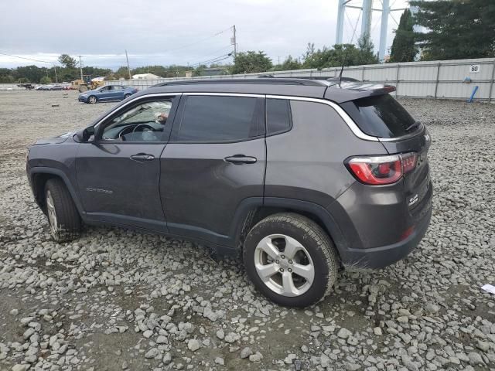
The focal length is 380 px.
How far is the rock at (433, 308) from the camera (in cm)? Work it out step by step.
Endpoints: (424, 308), (439, 308)
Real span ~ 12.0 cm
Apparent span = 439 - 424 = 15 px
Distance = focal length * real span / apparent span = 380 * 12.0 / 15 = 304.0 cm
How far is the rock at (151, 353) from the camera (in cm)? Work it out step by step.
Endpoints: (145, 357), (157, 348)
Real span ~ 10.5 cm
Apparent span = sqrt((157 - 145)**2 + (357 - 348)**2) = 15 px
Distance = focal length * real span / apparent span = 380 * 10.5 / 15 = 266.0 cm
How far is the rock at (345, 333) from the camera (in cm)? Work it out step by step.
Endpoints: (338, 330), (348, 336)
Real span ~ 8.6 cm
Apparent span = sqrt((348 - 338)**2 + (336 - 330)**2) = 12 px
Distance = focal length * real span / apparent span = 380 * 8.6 / 12 = 272.3 cm
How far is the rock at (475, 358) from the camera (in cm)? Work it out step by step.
Endpoints: (467, 354), (485, 364)
Real span ~ 13.2 cm
Apparent span = sqrt((485 - 467)**2 + (364 - 354)**2) = 21 px
Distance = focal length * real span / apparent span = 380 * 13.2 / 21 = 238.9 cm
